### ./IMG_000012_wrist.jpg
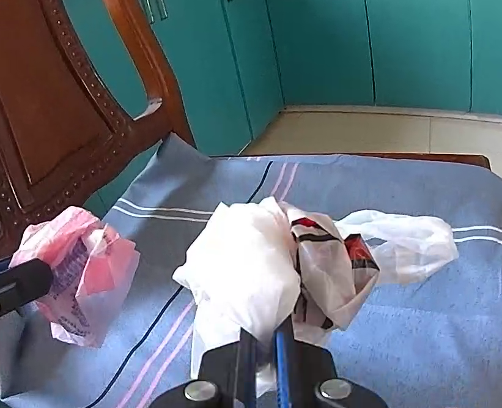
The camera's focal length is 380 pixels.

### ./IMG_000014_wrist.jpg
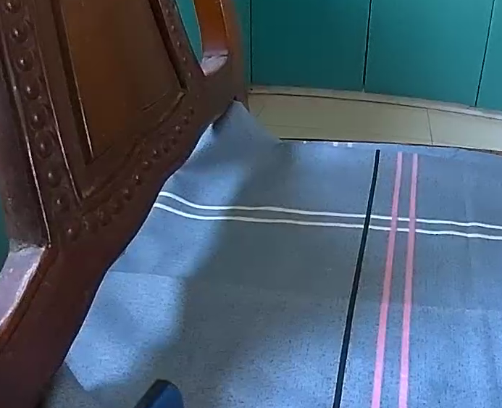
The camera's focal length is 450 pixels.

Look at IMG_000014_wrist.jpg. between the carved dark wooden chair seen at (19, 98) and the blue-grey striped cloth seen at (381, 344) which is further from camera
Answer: The blue-grey striped cloth
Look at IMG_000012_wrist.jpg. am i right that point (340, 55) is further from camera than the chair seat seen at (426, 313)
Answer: Yep
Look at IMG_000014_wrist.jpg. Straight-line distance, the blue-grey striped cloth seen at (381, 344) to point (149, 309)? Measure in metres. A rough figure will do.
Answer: Around 0.15 m
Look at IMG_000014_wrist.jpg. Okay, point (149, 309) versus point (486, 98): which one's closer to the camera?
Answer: Point (149, 309)
